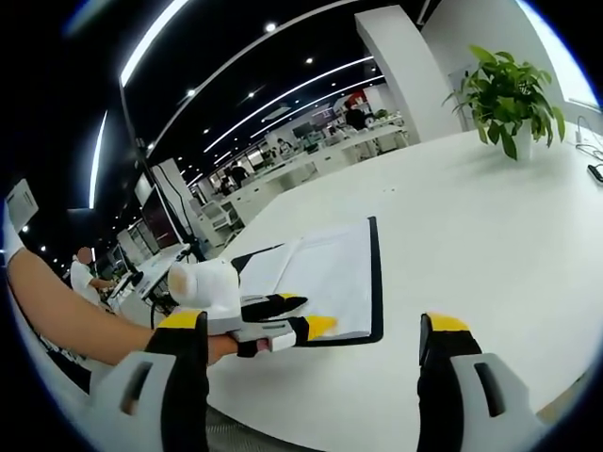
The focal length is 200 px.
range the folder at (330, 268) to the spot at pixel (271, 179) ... 9 feet.
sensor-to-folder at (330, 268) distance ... 1 foot.
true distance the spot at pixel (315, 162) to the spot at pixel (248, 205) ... 4 feet.
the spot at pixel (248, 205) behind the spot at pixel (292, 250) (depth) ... 8 feet.
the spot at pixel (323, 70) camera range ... 12 feet.
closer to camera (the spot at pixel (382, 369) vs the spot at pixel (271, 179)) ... The spot at pixel (382, 369).
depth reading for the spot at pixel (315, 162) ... 8 feet.
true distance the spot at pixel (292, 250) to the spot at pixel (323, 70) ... 17 feet.
